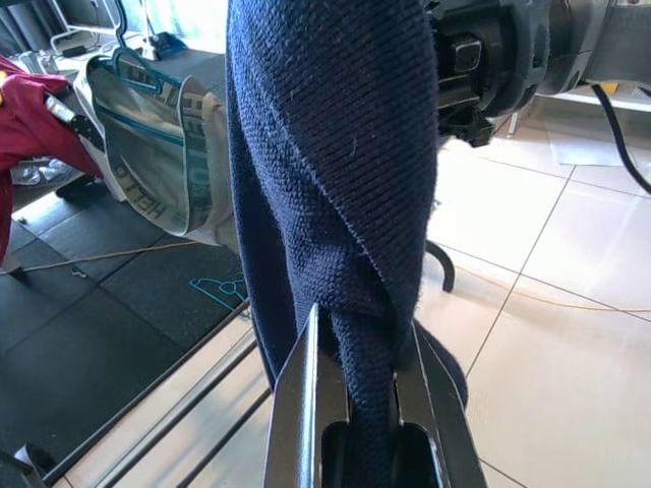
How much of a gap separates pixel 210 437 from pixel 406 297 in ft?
3.41

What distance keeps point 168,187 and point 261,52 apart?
1.488 feet

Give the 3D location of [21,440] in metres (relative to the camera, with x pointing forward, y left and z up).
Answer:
(1.000, 0.749, -0.487)

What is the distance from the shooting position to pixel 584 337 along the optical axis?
3.476 feet

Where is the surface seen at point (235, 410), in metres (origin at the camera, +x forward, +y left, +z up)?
(1.005, 0.229, -0.414)

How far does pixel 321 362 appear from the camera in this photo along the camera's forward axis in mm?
72

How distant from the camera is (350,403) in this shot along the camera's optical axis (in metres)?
0.07

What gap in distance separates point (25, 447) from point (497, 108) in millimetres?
1147

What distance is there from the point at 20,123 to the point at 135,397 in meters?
0.90

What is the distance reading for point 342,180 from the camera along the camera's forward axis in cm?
6.7

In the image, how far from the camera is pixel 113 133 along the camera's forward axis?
1.533 ft

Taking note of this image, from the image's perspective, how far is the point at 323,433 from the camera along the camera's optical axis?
0.207 ft

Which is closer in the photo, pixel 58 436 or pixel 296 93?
pixel 296 93

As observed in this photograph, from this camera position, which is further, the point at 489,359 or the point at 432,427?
the point at 489,359

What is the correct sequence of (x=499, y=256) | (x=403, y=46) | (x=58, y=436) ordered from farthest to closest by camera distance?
(x=499, y=256) > (x=58, y=436) > (x=403, y=46)

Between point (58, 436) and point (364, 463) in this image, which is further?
point (58, 436)

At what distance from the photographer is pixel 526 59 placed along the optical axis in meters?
0.18

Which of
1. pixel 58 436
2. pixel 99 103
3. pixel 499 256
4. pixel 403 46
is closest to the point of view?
pixel 403 46

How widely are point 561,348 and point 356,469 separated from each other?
1.17 m

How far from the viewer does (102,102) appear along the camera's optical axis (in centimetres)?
45.3

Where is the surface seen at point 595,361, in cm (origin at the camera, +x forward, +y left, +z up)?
(101.0, -65.8, -29.7)

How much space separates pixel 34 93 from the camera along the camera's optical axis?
4.077ft

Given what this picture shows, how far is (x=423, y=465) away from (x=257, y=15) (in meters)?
0.08
